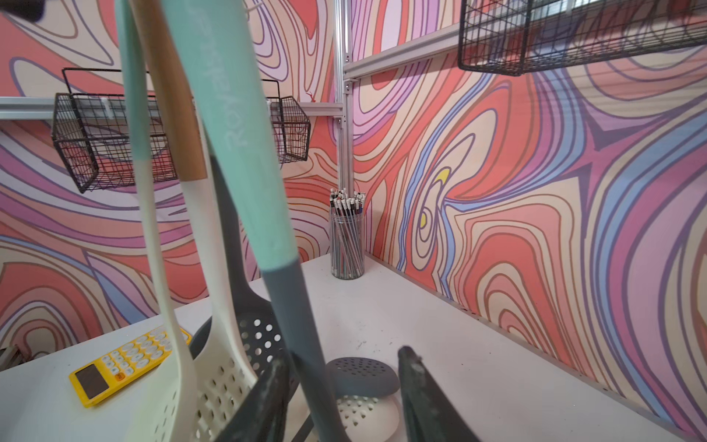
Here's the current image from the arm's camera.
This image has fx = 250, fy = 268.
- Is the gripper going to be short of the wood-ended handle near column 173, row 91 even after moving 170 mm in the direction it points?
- no
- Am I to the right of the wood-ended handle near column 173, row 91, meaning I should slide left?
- yes
